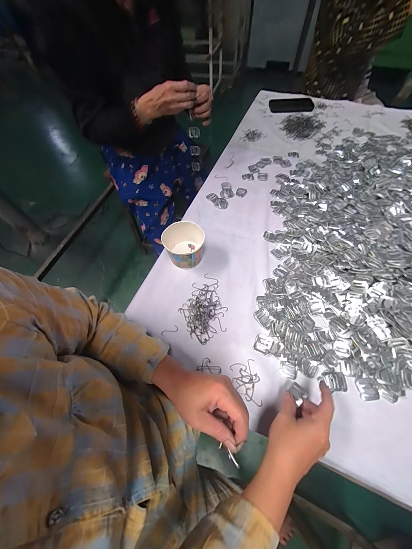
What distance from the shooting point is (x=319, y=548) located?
0.68 m

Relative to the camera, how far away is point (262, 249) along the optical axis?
20.73 inches

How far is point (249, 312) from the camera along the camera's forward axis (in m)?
0.44

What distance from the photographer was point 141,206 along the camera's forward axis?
842 millimetres

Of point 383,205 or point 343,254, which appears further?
point 383,205

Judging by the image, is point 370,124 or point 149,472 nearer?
point 149,472

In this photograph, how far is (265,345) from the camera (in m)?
0.41

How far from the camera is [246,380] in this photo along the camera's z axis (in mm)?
382

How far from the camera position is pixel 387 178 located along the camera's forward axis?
0.57 m

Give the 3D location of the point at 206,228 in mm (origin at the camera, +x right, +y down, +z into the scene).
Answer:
(0, -125, 565)

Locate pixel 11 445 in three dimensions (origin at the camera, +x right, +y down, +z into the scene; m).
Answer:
(-0.138, 0.121, 0.148)

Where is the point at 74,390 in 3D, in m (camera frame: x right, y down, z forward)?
(-0.130, 0.115, 0.207)

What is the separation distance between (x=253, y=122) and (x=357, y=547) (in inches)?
61.26

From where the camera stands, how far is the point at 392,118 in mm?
783

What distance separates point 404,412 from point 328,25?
130.7 cm

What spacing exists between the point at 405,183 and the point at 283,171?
0.31m

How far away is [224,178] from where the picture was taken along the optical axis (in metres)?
0.65

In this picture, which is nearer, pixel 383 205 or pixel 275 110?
pixel 383 205

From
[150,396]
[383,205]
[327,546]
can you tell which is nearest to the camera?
[150,396]

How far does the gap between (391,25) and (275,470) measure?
1.29 metres

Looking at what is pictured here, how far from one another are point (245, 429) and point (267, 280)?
29.6 centimetres

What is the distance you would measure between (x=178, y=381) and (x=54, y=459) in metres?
0.14

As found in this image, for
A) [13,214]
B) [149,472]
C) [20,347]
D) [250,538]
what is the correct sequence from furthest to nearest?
[13,214] > [149,472] > [250,538] > [20,347]
